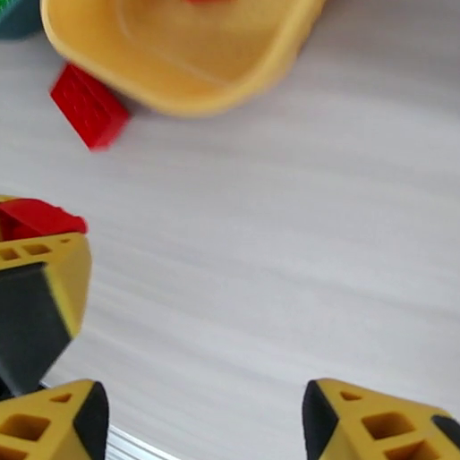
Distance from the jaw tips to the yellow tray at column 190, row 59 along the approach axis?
About 18.4cm.
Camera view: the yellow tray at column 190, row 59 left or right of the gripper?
Left.
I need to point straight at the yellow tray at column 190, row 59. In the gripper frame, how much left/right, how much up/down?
Left 1.5cm, up 6.9cm.
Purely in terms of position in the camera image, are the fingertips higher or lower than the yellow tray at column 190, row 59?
Lower.
